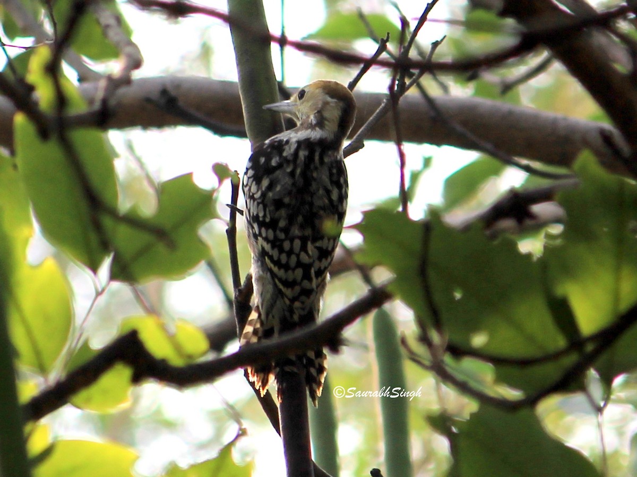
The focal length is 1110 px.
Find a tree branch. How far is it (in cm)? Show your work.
Position in the image: (198, 371)
Endpoints: (23, 406), (389, 299)
Size in the image = sqrt((389 - 23)^2 + (406 - 299)^2) = 381 px
True size: about 16.8 cm
Distance from the camera = focal length * true size / size in the image = 1110 * 16.8 / 381 = 48.9 cm
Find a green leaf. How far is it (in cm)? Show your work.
Position in the image: (67, 175)
Endpoints: (35, 52), (92, 269)
Size in the image = sqrt((92 - 35)^2 + (269 - 52)^2) = 224 px
True size: about 11.4 cm
Distance from the camera = focal length * true size / size in the image = 1110 * 11.4 / 224 = 56.5 cm
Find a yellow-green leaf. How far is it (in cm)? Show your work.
Position in the image: (39, 314)
Endpoints: (39, 371), (40, 264)
Size in the image = sqrt((40 - 39)^2 + (371 - 264)^2) = 107 px
True size: about 5.4 cm
Distance from the camera = focal length * true size / size in the image = 1110 * 5.4 / 107 = 56.0 cm
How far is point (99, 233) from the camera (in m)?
0.549
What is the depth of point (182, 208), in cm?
58.3
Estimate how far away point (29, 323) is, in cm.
55.8
